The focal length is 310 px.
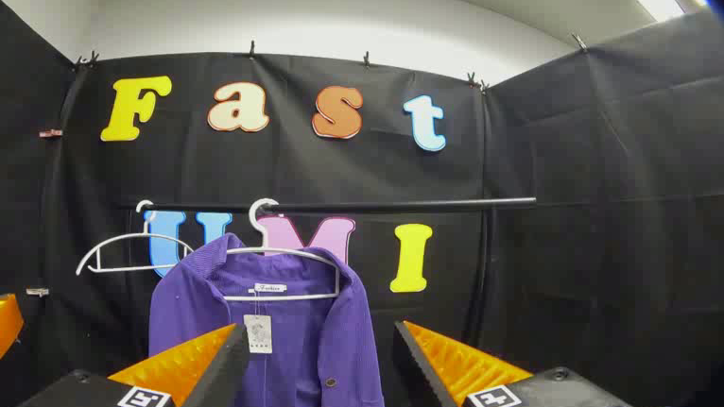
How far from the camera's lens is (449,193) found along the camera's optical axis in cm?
123.0

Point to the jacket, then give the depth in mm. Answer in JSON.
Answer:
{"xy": [299, 376], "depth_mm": 502}

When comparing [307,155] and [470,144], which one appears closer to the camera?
[307,155]

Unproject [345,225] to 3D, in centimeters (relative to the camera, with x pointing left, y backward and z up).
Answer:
(5.6, -104.8, -8.6)

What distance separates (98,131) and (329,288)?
1.046 m

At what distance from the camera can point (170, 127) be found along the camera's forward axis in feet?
2.907

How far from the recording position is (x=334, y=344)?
0.501 meters

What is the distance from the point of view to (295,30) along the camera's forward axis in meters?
1.443

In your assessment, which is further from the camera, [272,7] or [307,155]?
[272,7]

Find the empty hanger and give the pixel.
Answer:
(129, 255)

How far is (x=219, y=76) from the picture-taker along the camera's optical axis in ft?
3.185

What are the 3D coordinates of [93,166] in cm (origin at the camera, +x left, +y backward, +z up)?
(95.6, -76.1, 14.5)

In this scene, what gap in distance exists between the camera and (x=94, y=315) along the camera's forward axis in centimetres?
70.3

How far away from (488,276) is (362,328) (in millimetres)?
856

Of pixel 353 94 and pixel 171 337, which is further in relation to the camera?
pixel 353 94

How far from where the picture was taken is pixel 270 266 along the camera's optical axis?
0.517 m

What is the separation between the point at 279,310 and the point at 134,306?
731mm

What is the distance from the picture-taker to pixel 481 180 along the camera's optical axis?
4.278 ft

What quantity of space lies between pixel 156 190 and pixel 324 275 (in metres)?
0.728
